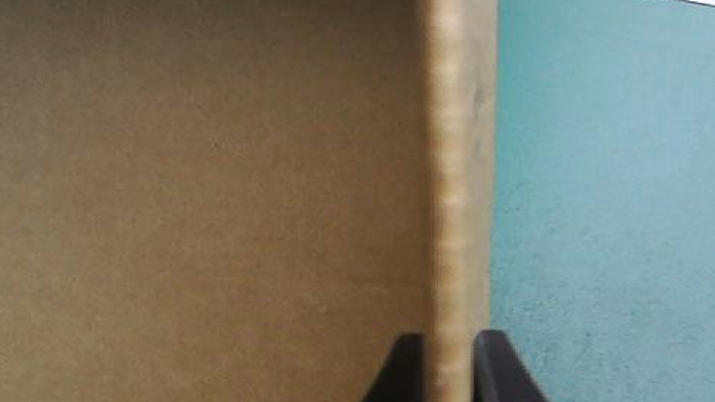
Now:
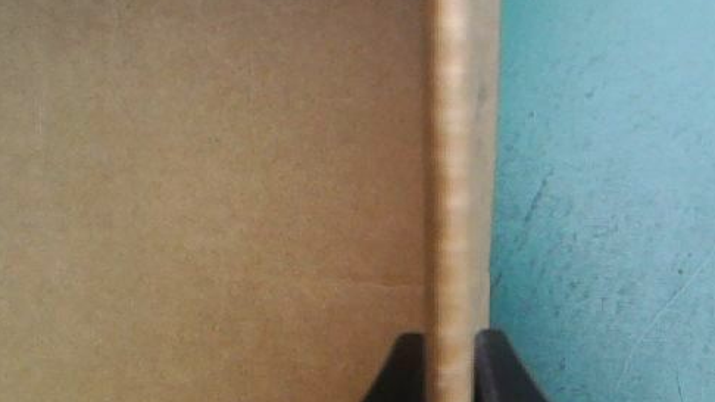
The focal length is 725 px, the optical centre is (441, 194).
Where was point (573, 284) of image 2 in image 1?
hidden
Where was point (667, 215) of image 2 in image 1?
[575, 294]
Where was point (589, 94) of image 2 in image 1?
[516, 209]
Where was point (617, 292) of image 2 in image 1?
[540, 350]
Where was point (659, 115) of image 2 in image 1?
[567, 224]
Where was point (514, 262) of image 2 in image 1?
hidden
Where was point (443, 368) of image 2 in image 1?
moved
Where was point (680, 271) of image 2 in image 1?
[585, 334]
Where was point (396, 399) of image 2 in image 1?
on the gripper
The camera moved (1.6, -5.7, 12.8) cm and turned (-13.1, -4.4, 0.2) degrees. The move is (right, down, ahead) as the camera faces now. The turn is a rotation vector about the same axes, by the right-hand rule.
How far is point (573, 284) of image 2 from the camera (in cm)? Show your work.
Same point in image 1: hidden, so can't triangulate
Depth by eye ≈ 36.7 cm
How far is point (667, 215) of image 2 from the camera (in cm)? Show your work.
Same point in image 1: (575, 294)
Lens distortion: small
With the camera's turn undone = (575, 294) rotated by (13.1, 4.4, -0.2) degrees = (633, 127)
Shift in y = 127 - 215 = -88 px
Pixels from centre = 127 - 194 = -67 px
Depth = (focal length × move down - pixels from centre × move ahead) / shift = (725 × (-5.7) - (-67) × 12.8) / (-88) = (-4132.5 - (-857.6)) / (-88) = -3274.9 / (-88) = 37.2 cm
